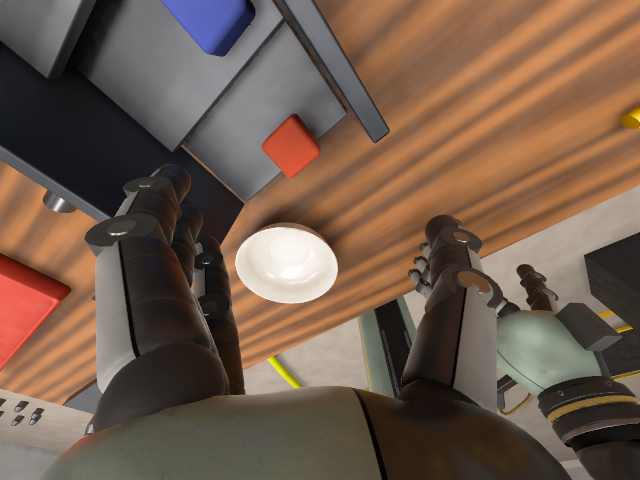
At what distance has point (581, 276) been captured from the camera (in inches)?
64.58

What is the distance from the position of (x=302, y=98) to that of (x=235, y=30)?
0.089 meters

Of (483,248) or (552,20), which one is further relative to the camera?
(483,248)

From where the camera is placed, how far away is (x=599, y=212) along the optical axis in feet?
4.398

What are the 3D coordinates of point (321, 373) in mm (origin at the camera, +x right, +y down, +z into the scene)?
(16, 1436, 2481)

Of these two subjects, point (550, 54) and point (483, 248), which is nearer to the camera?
point (550, 54)

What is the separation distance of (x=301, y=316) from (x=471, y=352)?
19.08 inches

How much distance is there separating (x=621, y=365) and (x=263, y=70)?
400.3 cm

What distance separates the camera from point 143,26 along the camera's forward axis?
0.202 m

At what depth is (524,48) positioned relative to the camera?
249mm

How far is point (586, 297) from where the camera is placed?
5.808 feet

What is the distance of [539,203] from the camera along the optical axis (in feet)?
1.171

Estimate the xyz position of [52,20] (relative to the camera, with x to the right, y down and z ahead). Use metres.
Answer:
(-0.198, -0.162, 0.170)

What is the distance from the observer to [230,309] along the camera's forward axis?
0.340 feet

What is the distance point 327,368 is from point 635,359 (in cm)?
301.7

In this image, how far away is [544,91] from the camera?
272 millimetres

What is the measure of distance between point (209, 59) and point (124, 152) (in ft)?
0.387

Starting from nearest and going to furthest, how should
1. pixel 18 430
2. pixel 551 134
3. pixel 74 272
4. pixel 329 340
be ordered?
pixel 551 134, pixel 74 272, pixel 329 340, pixel 18 430

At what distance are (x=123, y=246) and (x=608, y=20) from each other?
1.477 ft

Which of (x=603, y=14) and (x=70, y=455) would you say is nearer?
(x=70, y=455)

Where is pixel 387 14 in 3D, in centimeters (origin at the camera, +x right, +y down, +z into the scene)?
(6.8, -22.9, 23.4)

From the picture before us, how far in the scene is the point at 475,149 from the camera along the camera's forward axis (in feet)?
1.018

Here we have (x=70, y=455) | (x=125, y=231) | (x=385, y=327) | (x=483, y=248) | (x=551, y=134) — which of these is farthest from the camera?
(x=385, y=327)
